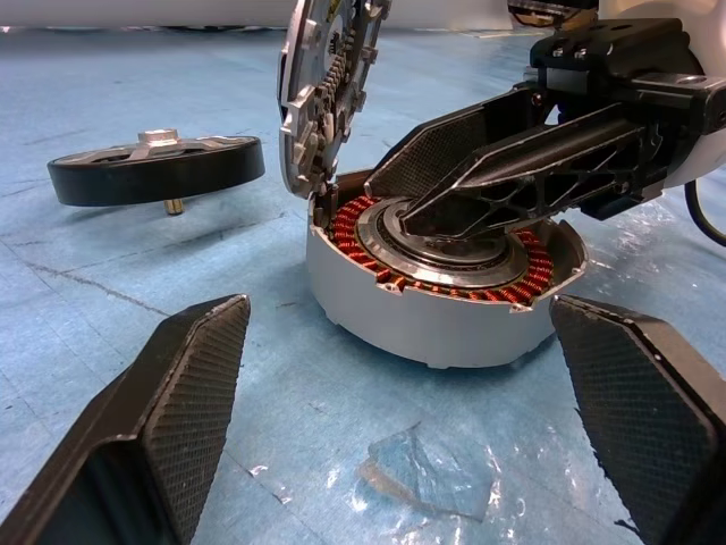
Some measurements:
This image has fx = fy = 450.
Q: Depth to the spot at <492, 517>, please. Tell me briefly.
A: 10.4 cm.
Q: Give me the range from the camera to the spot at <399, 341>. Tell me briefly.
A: About 12.4 cm from the camera.
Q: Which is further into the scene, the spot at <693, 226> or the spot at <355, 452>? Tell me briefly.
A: The spot at <693, 226>, by depth.
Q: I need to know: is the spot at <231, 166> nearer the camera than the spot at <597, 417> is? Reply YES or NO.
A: NO
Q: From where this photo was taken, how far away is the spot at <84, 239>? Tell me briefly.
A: Looks like 17.3 cm.
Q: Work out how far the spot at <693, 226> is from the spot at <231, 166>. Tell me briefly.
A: ~25.3 cm
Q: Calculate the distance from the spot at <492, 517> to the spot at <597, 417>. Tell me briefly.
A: It comes to 3.9 cm.
